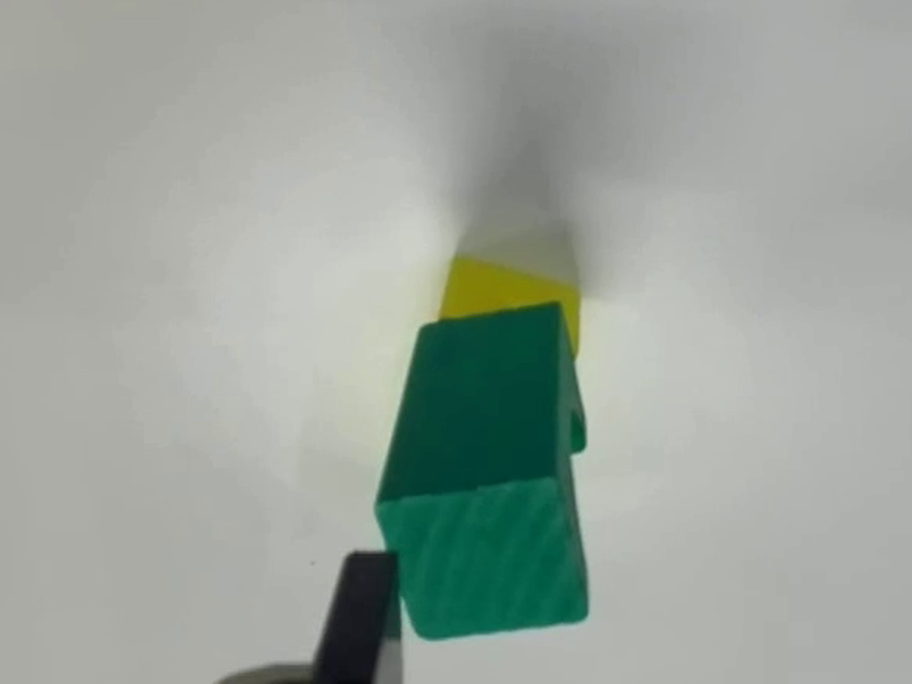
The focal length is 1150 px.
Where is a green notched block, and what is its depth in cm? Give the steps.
Location: (477, 509)
Edge pixels: (380, 484), (570, 462)
Apparent size = √((570 − 380)² + (484 − 462)²) = 191 px
Real size ≈ 3.1 cm
Depth = focal length × real size / apparent size = 1150 × 3.1 / 191 = 18.7 cm
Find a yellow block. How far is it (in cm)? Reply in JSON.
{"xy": [491, 287], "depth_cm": 24.3}
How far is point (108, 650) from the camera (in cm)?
32.1
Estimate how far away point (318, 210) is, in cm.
24.6
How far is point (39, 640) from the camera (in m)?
0.320
